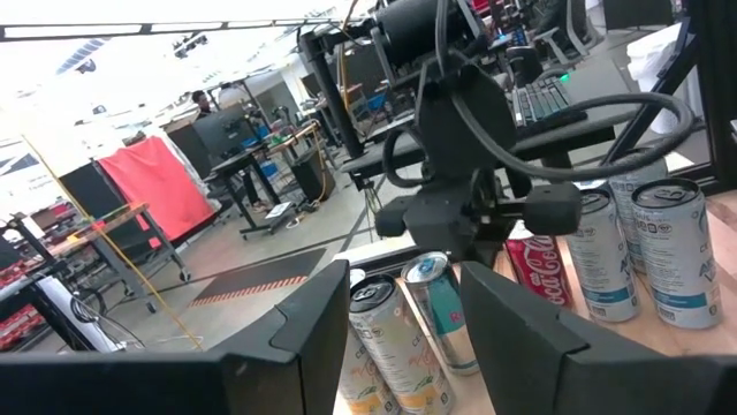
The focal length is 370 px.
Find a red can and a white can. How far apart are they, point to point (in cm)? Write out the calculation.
Red can: pixel (533, 249), depth ~ 45.1 cm
White can: pixel (597, 247), depth ~ 39.7 cm
Gap in the image plane ~ 4.6 cm
Depth gap = 45.1 - 39.7 = 5.4 cm
Straight-line distance = sqrt(gap in the image plane**2 + depth gap**2) = sqrt(4.6**2 + 5.4**2) = 7.1 cm
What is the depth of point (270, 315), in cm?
7.0
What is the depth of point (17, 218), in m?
2.553
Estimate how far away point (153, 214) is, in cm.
492.7
